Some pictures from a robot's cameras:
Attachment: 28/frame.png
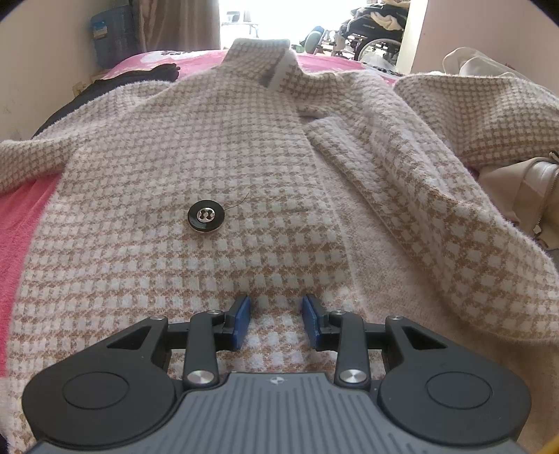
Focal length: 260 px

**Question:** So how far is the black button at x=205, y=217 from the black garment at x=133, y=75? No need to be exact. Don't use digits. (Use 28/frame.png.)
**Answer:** Forty-two centimetres

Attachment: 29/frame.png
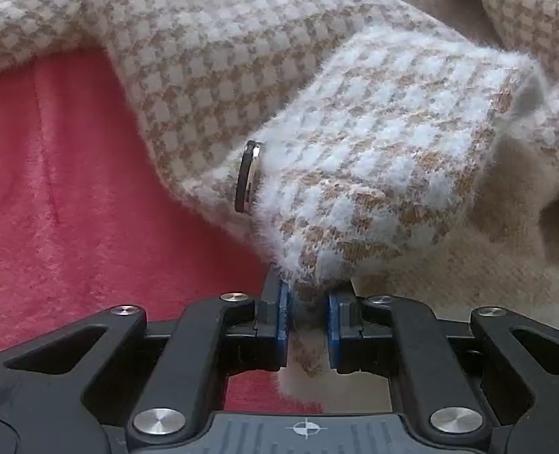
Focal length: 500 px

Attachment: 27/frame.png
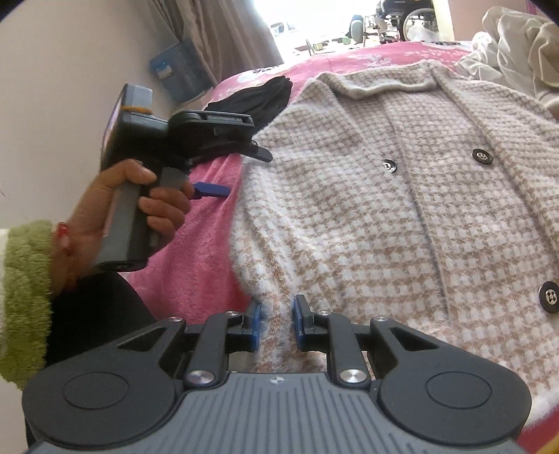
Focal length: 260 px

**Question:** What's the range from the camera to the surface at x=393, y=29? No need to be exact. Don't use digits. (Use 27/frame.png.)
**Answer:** One hundred thirty-seven centimetres

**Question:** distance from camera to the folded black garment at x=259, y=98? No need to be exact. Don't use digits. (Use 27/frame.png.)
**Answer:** Forty-nine centimetres

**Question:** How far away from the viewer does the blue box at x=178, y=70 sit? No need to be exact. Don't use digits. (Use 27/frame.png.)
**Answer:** One hundred nineteen centimetres

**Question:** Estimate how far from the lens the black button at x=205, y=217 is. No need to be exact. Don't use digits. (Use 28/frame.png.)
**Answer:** Sixteen centimetres

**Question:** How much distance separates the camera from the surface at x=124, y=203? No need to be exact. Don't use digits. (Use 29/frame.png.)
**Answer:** Twenty-one centimetres

